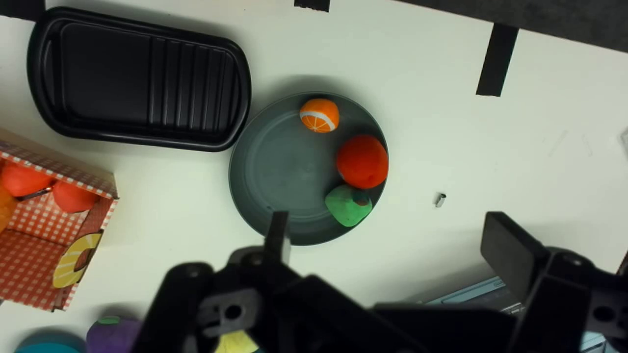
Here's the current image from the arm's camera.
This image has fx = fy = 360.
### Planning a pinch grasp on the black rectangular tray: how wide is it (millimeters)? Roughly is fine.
151 mm

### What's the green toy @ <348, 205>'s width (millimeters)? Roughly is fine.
67 mm

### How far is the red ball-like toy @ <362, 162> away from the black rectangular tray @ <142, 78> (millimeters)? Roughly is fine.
315 mm

